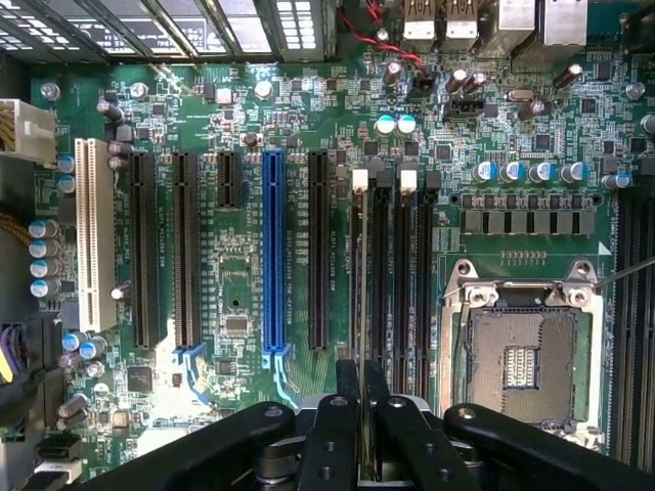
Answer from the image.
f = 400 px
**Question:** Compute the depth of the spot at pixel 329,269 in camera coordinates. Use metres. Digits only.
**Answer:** 0.187

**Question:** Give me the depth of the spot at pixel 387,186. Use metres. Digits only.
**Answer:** 0.170

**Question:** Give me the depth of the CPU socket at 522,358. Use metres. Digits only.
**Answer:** 0.188

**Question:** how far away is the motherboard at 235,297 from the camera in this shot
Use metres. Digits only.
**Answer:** 0.191

